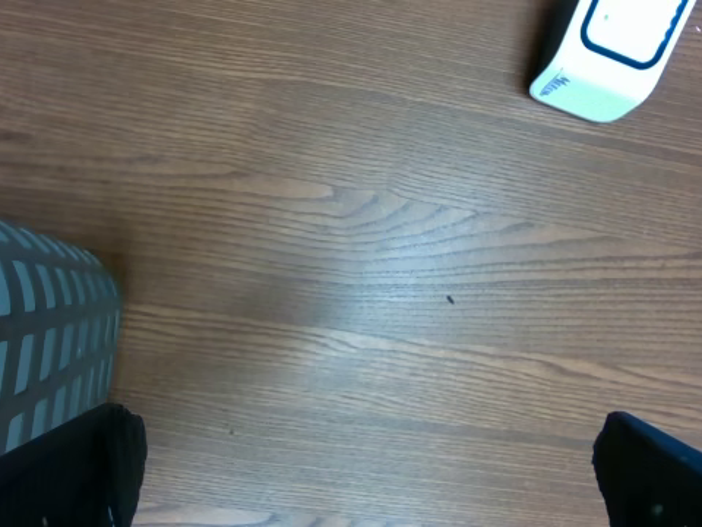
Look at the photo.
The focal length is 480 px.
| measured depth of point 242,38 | 0.407 m |
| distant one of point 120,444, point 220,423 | point 220,423 |
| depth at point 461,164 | 0.425 m |
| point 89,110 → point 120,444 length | 0.381 m |
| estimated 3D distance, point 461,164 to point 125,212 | 0.290 m |
